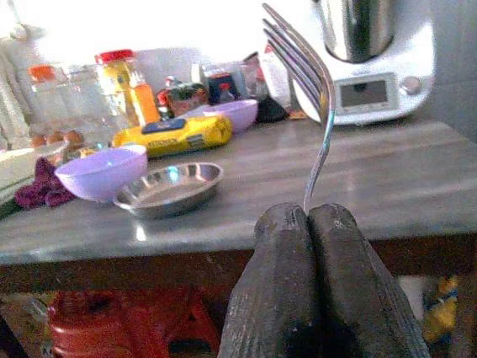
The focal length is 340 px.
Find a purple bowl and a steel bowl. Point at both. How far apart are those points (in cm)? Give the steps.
Purple bowl: pixel (94, 177), depth ≈ 50.2 cm
Steel bowl: pixel (172, 189), depth ≈ 53.2 cm
Offset across the image ≈ 10.9 cm
Depth offset = 53.2 − 50.2 = 3.0 cm
Straight-line distance = √(offset across the image² + depth offset²) = √(10.9² + 3.0²) = 11.3 cm
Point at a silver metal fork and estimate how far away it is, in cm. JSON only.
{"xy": [316, 72], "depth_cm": 10.8}
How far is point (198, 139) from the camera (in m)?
0.705
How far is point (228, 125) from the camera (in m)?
0.755
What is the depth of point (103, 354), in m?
0.702
